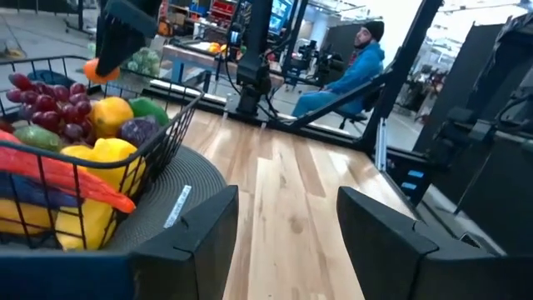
Prompt: If I wanted my jaws lined up with the red chili seen at (x=57, y=177), how far would I slide sideways (centimeters)? Count left as positive.
Response: 17.3

Prompt: After a 14 cm push forward along its pointing axis, is the end effector still shy of the red chili seen at (x=57, y=177)?
Response: No.

